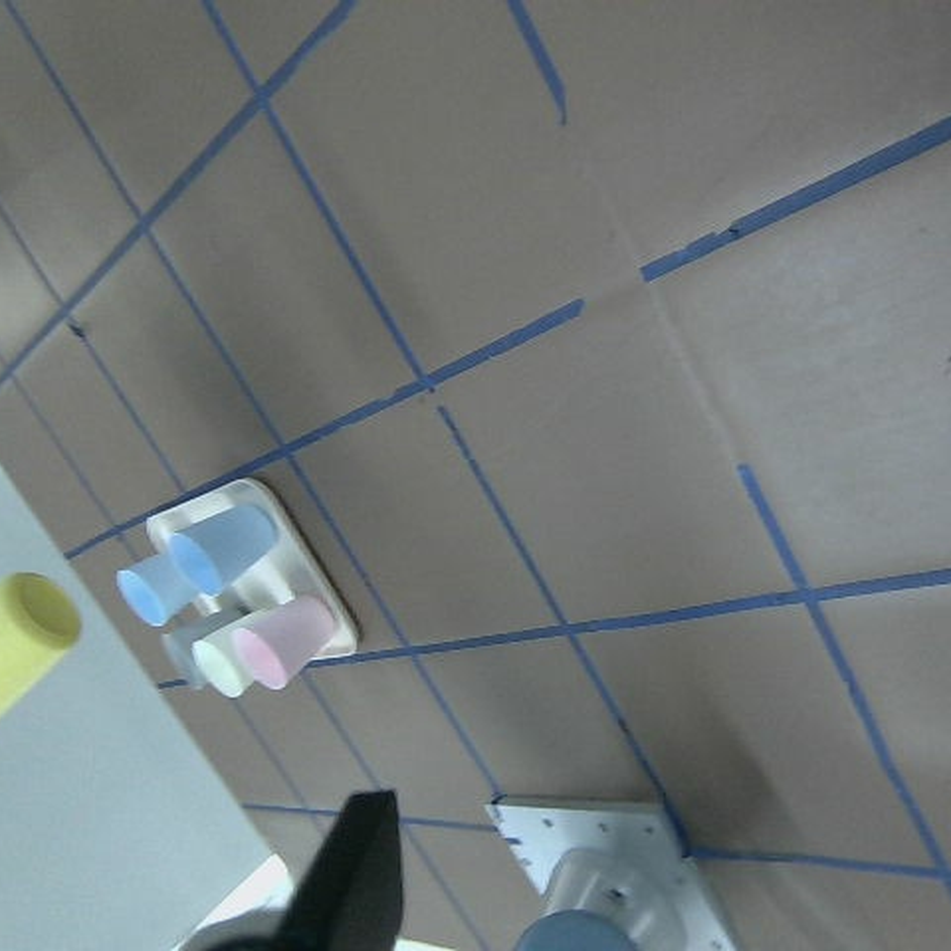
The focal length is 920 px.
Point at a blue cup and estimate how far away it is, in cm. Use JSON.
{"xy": [226, 543], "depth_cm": 93.0}
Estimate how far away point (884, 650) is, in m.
0.608
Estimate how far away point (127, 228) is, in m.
0.863
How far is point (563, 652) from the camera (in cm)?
80.3
